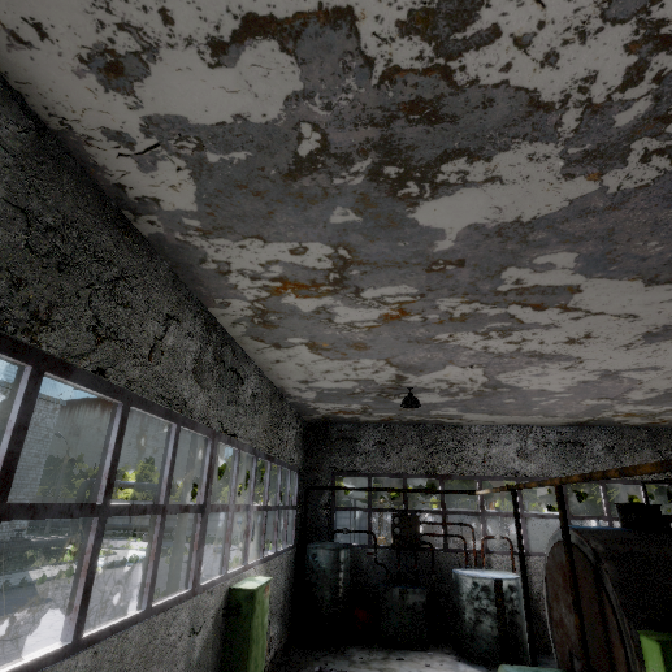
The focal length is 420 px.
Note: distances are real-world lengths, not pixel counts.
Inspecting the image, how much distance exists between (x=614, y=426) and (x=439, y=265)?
13546mm

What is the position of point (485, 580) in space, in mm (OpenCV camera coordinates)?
(4311, 7064, 11982)

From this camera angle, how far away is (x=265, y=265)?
554 cm

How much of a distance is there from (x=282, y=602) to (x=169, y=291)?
10.2 m

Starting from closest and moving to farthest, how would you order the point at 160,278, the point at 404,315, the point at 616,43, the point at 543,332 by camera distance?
the point at 616,43 < the point at 160,278 < the point at 404,315 < the point at 543,332

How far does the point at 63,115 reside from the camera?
344cm

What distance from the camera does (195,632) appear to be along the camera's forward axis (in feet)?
20.3

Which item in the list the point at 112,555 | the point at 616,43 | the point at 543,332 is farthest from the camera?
the point at 112,555

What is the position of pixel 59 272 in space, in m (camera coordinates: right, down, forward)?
(-2.45, -0.56, 3.64)

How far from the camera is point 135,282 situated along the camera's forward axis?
481cm

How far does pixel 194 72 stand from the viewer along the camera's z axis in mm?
3076

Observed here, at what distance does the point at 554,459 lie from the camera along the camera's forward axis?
14.8 meters

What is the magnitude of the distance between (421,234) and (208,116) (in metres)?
2.55

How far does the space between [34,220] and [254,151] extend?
1.92 m

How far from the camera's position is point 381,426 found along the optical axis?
15.8 m

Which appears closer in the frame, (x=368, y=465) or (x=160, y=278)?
(x=160, y=278)

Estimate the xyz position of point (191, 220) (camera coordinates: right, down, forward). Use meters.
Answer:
(-1.63, -1.30, 4.68)

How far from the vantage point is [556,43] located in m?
2.85

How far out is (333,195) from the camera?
4.26 meters

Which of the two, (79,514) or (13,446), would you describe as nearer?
(13,446)

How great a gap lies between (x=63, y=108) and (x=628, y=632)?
30.8ft

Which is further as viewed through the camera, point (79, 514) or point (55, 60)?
point (79, 514)

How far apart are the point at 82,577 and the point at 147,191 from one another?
3871 millimetres
